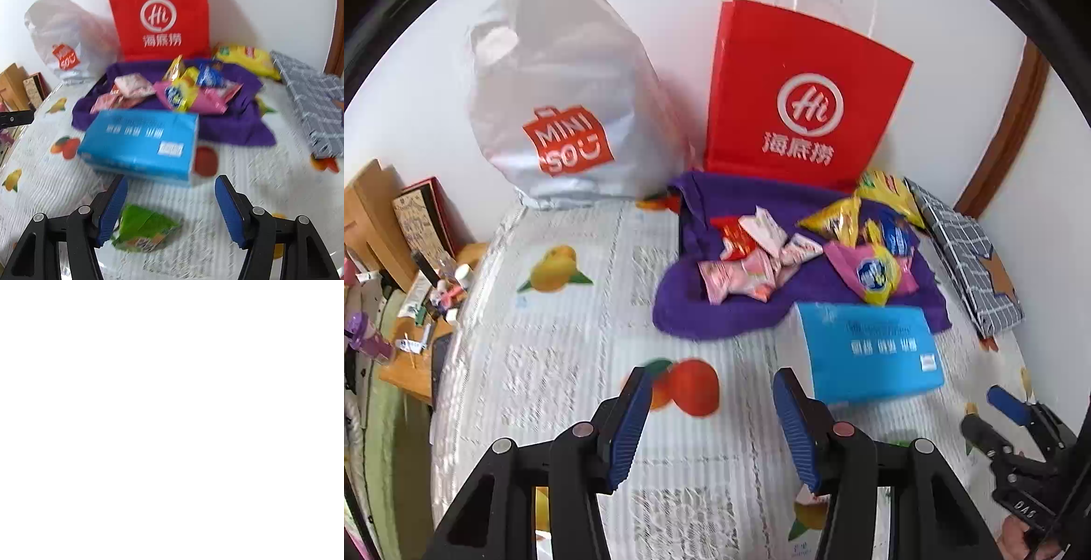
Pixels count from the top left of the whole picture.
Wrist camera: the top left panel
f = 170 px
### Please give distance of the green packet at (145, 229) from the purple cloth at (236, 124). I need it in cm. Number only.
18.3

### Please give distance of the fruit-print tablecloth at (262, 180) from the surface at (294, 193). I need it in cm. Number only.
5.7

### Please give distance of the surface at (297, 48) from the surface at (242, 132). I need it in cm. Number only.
43.3

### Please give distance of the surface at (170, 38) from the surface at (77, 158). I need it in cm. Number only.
32.7

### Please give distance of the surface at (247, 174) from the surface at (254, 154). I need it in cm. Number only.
3.8

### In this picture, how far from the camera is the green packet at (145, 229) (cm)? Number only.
14.3

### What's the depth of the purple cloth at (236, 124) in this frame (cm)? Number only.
23.0

